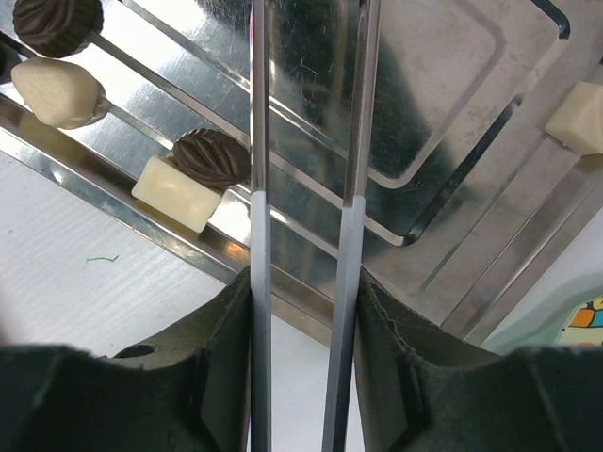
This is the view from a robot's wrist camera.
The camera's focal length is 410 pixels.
To push the cream-white cube at (592,117) off the farther of the photo's left and right edges, which side of it do I poke, right or left? Return JSON. Answer: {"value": "right"}
Should the gripper head left in the camera's view if it wants to get sideways closer to the cream-white cube at (592,117)? Return JSON. Answer: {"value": "no"}
